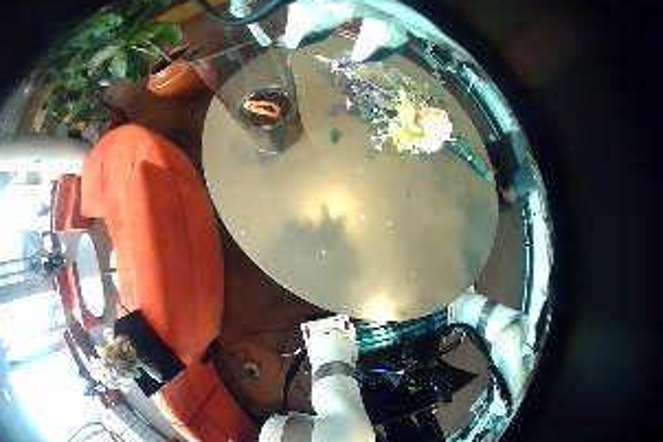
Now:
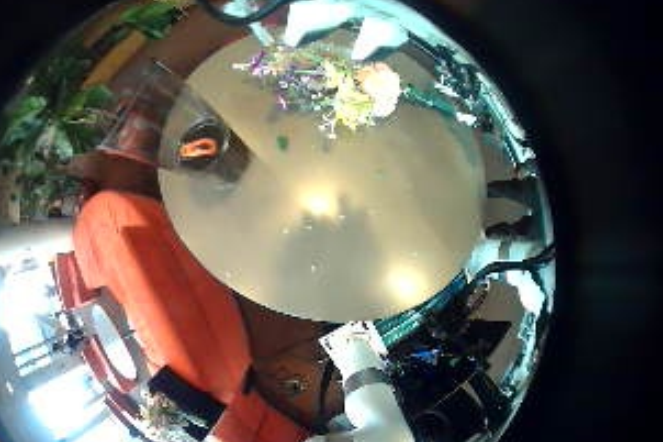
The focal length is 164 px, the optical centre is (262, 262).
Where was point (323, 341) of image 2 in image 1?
[304, 328]
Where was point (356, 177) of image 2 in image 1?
[386, 190]
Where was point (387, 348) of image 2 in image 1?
[358, 353]
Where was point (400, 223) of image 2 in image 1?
[408, 243]
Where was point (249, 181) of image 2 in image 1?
[292, 155]
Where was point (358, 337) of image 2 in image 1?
[337, 334]
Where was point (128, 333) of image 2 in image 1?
[108, 270]
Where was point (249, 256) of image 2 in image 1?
[267, 222]
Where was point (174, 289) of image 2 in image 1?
[172, 237]
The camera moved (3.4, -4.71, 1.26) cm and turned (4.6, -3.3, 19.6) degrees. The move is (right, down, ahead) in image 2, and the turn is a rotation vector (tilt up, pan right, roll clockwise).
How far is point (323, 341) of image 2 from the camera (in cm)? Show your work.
Match in image 1: (304, 328)
Lens distortion: too large to triangulate
Estimated depth ≈ 37.6 cm
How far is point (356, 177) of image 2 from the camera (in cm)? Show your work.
Match in image 1: (386, 190)
Lens distortion: too large to triangulate
Estimated depth ≈ 25.2 cm
